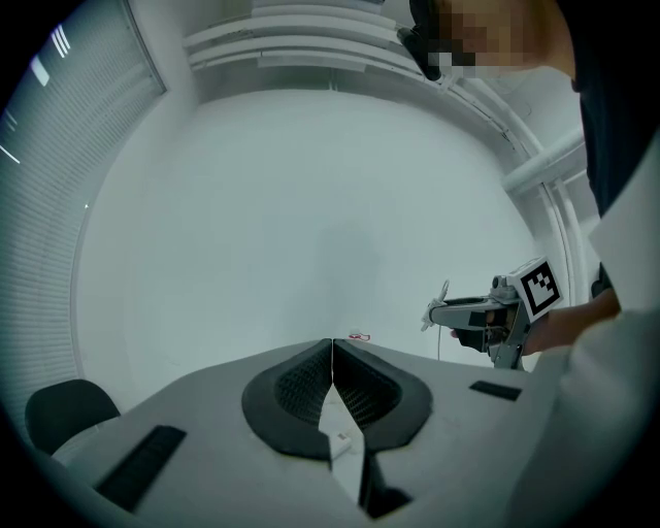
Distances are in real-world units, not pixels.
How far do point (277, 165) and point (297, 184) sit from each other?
15.0 centimetres

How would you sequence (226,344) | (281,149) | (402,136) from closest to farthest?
(226,344), (281,149), (402,136)

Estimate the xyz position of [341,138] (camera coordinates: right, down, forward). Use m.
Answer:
(0.058, -0.672, 0.706)

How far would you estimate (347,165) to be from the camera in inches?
26.01

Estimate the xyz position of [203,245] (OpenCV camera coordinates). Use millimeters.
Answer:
(-491, -67, 501)

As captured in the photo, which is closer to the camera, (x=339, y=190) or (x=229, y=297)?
(x=229, y=297)

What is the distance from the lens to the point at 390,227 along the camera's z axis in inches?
23.85

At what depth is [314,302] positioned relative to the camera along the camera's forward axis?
1.668 feet

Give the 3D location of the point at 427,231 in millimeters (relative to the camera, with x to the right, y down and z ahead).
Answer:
(432, -142, 626)

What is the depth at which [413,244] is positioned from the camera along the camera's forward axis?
600mm

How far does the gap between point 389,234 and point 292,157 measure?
0.57m

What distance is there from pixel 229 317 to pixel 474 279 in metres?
1.07

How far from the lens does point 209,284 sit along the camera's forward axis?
0.47m

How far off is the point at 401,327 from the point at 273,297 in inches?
18.31

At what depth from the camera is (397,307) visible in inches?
20.94

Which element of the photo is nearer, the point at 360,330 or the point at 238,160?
the point at 360,330

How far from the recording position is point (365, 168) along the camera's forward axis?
0.67m

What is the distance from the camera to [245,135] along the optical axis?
64.8 centimetres

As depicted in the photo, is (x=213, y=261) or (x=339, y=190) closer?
(x=213, y=261)

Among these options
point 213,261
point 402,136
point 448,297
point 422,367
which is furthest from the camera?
point 402,136

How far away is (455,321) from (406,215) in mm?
569

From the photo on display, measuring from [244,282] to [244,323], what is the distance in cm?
14.1

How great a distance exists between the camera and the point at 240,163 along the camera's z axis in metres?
0.60
